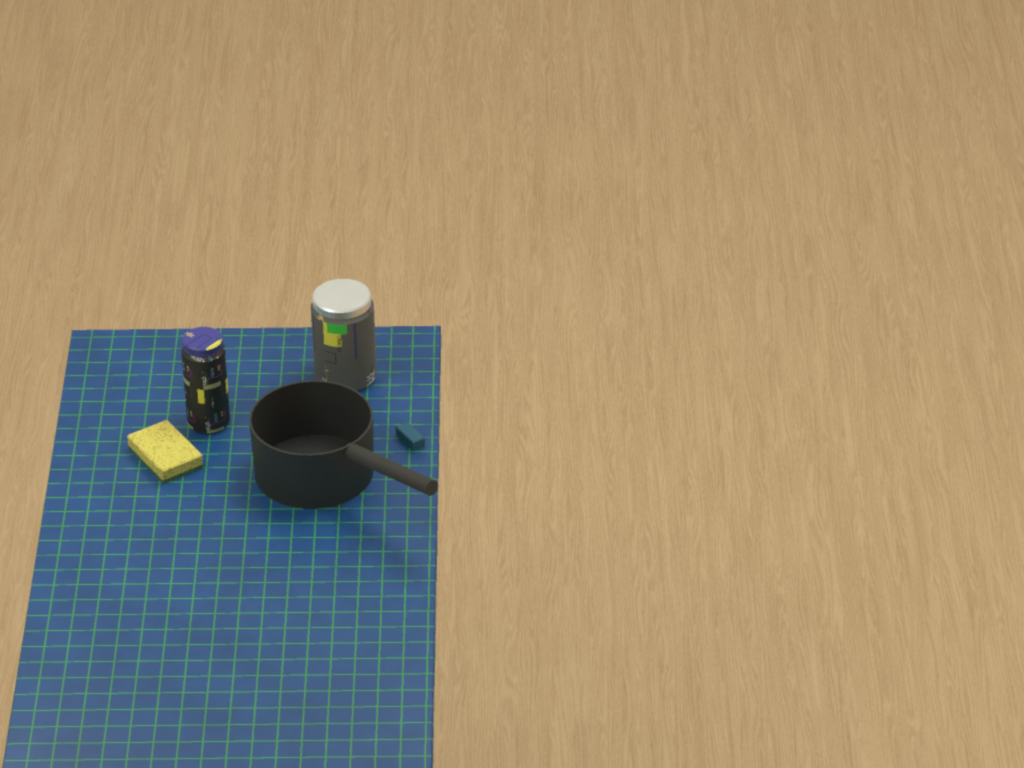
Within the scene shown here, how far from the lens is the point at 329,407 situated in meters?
5.052

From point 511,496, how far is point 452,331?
1.646 feet

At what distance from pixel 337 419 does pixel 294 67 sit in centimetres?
246.9

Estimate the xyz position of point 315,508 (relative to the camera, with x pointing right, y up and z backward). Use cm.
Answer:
(-26.8, -17.0, -495.5)

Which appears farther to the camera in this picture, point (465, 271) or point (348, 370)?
point (465, 271)

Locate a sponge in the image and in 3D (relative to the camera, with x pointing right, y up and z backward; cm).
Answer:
(165, 451), at (-48.0, -9.3, -502.2)

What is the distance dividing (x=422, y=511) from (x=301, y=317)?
1810 millimetres

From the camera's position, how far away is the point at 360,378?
5.153 meters

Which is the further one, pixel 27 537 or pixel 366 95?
pixel 366 95

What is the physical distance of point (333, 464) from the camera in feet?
16.125

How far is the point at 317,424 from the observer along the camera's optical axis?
507.2 centimetres

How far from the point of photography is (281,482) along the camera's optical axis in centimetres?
493.9

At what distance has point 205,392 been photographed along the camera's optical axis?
5.043 m

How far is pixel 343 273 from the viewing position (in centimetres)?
682.6

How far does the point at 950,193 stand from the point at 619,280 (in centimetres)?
70.7

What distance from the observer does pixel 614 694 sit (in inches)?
230.85

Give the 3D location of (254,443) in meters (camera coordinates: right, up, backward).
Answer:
(-0.351, -0.081, -4.947)
